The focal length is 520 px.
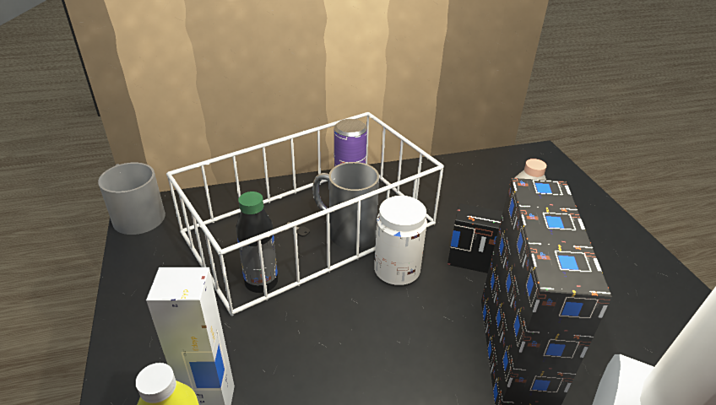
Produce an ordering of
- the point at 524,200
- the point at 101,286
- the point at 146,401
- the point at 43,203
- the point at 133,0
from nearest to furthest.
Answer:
the point at 146,401 → the point at 524,200 → the point at 101,286 → the point at 133,0 → the point at 43,203

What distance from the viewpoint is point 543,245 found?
1.655 feet

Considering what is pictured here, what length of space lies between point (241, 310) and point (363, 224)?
213 mm

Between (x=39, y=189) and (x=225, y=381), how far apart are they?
1992mm

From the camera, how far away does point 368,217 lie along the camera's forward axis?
0.771 meters

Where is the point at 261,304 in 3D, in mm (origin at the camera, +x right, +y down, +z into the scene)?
(-131, 138, 710)

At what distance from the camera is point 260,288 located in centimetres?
72.1

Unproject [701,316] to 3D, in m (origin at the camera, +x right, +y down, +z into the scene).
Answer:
(0.213, 0.071, 0.324)

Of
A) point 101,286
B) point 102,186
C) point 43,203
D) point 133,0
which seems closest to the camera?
point 101,286

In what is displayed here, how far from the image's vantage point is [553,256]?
493 millimetres

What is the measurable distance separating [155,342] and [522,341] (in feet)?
1.449

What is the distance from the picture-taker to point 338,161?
2.796 feet

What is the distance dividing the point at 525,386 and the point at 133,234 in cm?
60.7

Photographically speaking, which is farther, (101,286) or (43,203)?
(43,203)

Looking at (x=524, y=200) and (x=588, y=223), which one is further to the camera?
(x=588, y=223)

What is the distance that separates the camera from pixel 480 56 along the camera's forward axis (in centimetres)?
106.6

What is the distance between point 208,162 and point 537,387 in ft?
1.750

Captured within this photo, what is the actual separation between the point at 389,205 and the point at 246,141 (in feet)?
1.478

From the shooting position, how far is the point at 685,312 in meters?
0.714

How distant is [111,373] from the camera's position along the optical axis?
0.620 meters

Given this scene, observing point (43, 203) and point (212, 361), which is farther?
point (43, 203)

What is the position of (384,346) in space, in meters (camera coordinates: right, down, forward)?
(0.034, 0.181, 0.659)

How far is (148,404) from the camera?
1.448 feet
